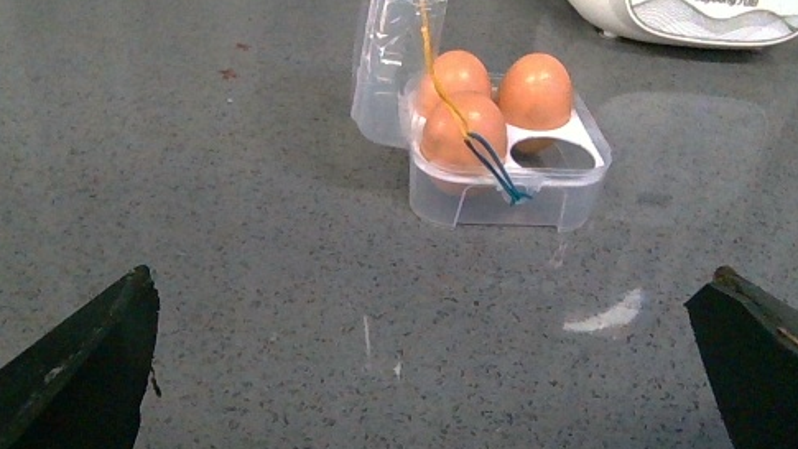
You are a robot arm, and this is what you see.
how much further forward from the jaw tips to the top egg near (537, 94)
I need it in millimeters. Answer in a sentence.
Measured along the approach axis, the fingertips are short of the top egg near (537, 94) by 237 mm.
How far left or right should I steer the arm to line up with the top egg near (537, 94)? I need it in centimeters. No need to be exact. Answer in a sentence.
Lining my fingers up with the top egg near (537, 94) takes a sideways move of 8 cm to the right.
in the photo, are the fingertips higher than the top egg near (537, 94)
No.
